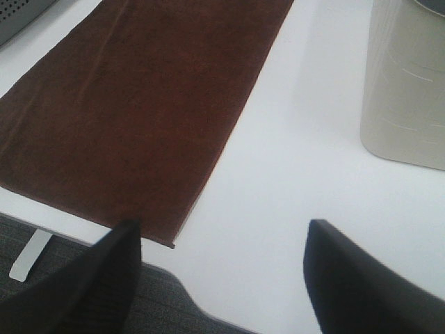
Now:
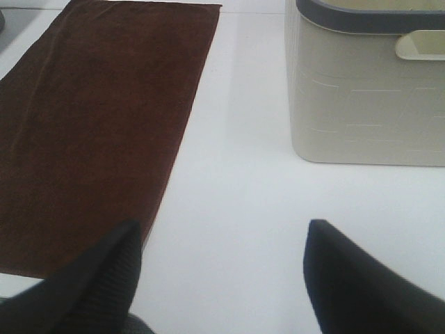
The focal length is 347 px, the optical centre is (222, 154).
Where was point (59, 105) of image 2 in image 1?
[128, 57]
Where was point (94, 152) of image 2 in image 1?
[155, 110]
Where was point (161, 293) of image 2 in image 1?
[201, 259]
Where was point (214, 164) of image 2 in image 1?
[272, 141]
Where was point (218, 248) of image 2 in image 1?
[263, 227]
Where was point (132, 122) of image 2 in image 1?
[195, 85]
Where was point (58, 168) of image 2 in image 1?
[120, 120]
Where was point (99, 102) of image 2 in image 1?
[166, 60]
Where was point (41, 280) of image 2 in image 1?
[93, 223]
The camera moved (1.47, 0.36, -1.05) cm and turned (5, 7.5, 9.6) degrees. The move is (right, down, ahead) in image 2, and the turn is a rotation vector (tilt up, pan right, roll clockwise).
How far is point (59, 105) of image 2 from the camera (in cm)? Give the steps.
In image 1: (128, 57)
Lens distortion: small
Corrected for the turn = (128, 57) rotated by (-5, -7.5, -9.6) degrees = (67, 106)
Shift in x = 67 - 59 = 8 px, too small to triangulate
Estimated depth ≈ 52.3 cm
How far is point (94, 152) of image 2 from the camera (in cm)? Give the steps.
In image 1: (155, 110)
Lens distortion: small
Corrected for the turn = (155, 110) rotated by (-5, -7.5, -9.6) degrees = (103, 155)
Shift in x = 103 - 94 = 9 px, too small to triangulate
Estimated depth ≈ 46.2 cm
